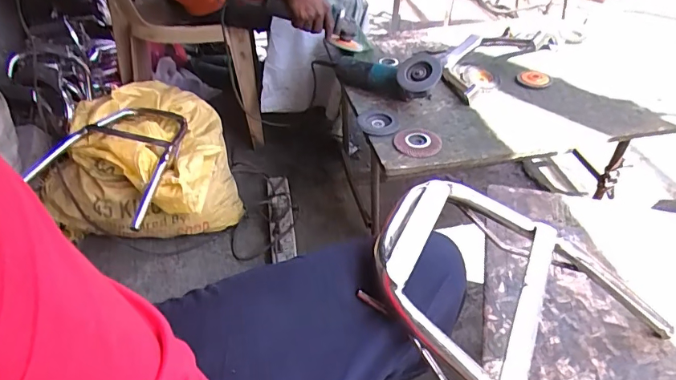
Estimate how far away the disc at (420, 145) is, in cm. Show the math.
Opposite edges: (392, 142), (442, 142)
Physical size ≈ 10.1 cm
Size in the image = 442 - 392 = 50 px
Focal length ≈ 450 px
Distance from the camera = focal length * physical size / size in the image = 450 * 10.1 / 50 = 90.9 cm
